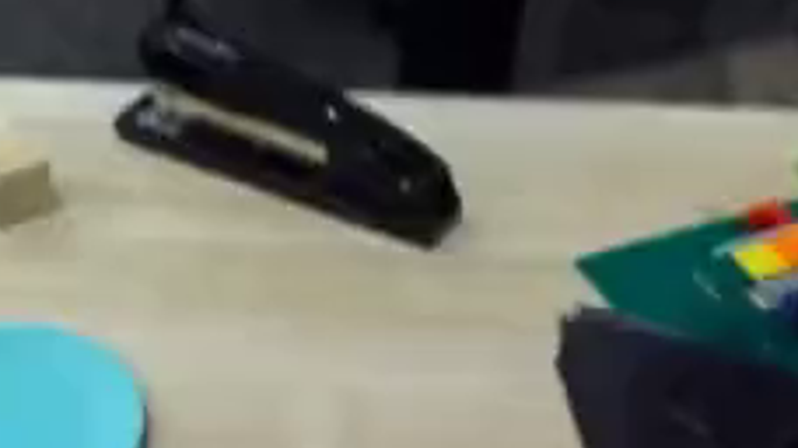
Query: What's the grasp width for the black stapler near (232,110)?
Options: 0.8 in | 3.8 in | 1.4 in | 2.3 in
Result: 2.3 in
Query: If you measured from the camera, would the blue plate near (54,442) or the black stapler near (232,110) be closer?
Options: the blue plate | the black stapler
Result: the blue plate
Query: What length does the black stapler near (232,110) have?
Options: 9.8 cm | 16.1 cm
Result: 16.1 cm
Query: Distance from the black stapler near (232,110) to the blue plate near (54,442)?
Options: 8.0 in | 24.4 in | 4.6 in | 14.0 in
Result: 8.0 in
